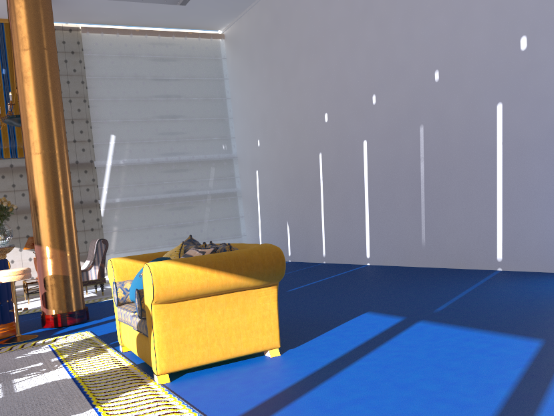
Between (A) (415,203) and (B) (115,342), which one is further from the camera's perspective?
(A) (415,203)

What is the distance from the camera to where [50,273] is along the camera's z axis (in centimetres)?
727

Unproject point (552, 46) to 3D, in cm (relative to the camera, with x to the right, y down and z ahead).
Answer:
(315, -184, 660)

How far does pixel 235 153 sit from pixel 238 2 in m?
3.68

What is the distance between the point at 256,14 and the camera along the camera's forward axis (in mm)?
13357

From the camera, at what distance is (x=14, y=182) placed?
13.0m

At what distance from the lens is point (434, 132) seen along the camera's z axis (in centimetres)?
851

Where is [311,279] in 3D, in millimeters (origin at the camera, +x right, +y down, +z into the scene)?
(527, 1107, 9121)

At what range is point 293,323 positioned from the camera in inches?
225

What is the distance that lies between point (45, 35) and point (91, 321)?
356cm

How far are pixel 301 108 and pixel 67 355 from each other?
302 inches

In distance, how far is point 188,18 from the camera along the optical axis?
1398 centimetres

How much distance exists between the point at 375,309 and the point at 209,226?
9.18m

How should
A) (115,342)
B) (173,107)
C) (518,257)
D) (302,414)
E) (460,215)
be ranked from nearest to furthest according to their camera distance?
(302,414), (115,342), (518,257), (460,215), (173,107)

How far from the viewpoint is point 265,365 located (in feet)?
13.9

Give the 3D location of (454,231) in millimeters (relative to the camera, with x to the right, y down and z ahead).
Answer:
(2531, 338, 8320)

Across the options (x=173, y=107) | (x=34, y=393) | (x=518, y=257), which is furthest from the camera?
(x=173, y=107)

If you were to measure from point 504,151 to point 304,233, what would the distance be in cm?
559

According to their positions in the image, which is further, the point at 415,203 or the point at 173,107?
the point at 173,107

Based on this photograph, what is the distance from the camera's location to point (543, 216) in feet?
22.7

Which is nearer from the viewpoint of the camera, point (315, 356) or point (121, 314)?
point (315, 356)

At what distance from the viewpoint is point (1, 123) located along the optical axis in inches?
504

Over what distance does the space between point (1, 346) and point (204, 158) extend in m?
8.76
